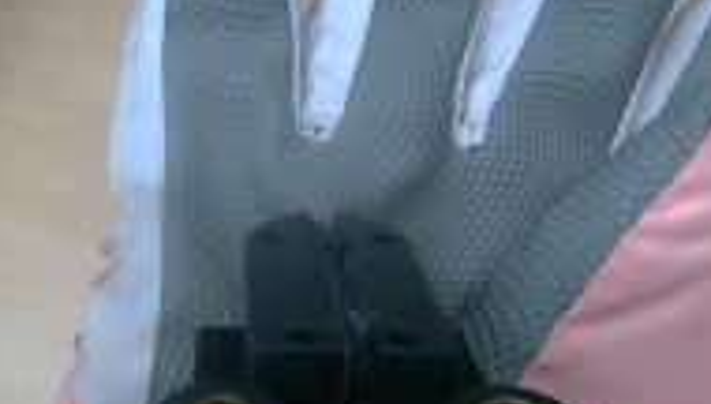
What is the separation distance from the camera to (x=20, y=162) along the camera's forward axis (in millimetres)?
293

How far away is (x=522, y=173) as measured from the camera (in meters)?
0.126

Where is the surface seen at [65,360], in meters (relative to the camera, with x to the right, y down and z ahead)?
(-0.090, 0.049, 0.240)

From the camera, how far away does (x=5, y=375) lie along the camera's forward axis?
0.779 ft

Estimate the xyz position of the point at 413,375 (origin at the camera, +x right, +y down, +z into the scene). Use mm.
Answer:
(5, 16, 77)

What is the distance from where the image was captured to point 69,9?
35.0cm

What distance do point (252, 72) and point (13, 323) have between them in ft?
0.544

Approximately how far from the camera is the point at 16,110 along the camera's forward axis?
0.311 m

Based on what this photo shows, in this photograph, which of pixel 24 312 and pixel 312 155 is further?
pixel 24 312

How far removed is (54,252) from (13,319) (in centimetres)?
2.8

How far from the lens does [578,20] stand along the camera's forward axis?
129 millimetres

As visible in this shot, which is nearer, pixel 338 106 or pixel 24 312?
pixel 338 106

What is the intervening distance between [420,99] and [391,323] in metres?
0.053

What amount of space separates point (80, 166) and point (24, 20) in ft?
0.321

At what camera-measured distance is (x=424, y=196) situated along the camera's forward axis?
0.408 ft

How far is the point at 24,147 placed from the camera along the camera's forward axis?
0.298 meters

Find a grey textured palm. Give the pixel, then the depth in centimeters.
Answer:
(439, 200), 12.5 centimeters
